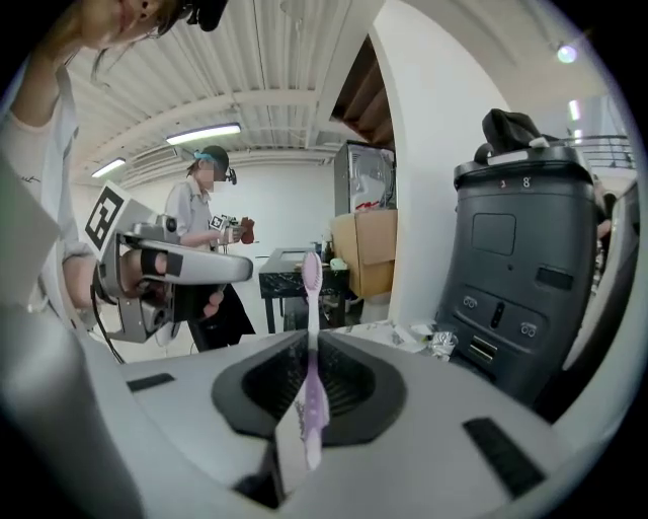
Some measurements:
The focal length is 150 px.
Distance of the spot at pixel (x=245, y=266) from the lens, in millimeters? Around 136 mm.
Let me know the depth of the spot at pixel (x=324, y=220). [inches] About 127.4 in.
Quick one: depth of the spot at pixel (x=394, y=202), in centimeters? Roughly 149.4 cm from the viewpoint.
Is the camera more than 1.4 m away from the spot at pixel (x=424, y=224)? no
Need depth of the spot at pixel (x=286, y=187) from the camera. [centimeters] That's 301.5 cm.
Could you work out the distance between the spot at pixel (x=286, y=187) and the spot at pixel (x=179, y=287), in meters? About 3.315 m.
